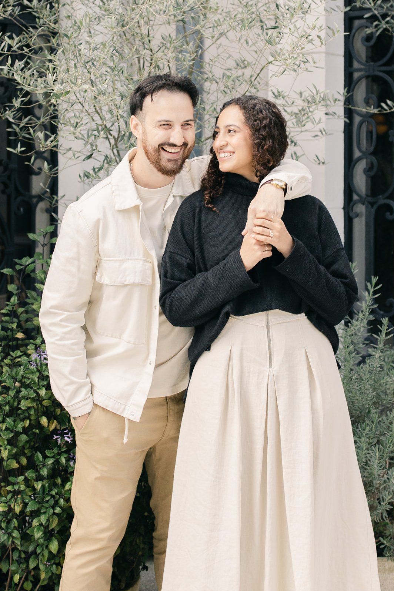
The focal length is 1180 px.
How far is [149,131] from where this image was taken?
3294mm

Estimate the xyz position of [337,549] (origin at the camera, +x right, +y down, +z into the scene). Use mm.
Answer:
(387, 694, 3340)

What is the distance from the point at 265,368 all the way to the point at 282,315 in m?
0.15

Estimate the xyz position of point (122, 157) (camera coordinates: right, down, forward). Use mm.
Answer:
(-287, -533, 4513)

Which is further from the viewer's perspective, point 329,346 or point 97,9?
point 97,9

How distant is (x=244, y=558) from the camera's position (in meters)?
3.25

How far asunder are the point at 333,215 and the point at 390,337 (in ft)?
1.94

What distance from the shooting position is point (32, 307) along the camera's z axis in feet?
13.1

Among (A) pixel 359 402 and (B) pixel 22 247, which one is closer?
(A) pixel 359 402

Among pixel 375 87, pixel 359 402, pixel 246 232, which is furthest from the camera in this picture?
pixel 375 87

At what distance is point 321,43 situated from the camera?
4805 mm

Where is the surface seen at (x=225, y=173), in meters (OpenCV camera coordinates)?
(0.08, -0.34, 3.28)

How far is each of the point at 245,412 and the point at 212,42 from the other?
6.57ft

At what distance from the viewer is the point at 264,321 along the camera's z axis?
3.23 m

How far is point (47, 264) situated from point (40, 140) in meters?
0.83

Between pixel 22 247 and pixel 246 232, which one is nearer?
pixel 246 232

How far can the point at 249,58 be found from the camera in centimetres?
537

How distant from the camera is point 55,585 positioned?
3687 millimetres

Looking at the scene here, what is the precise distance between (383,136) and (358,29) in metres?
0.50

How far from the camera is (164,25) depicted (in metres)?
4.73

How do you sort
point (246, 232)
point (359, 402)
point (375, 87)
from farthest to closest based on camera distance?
point (375, 87) → point (359, 402) → point (246, 232)

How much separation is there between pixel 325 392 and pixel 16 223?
8.50ft

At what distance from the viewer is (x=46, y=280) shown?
351cm
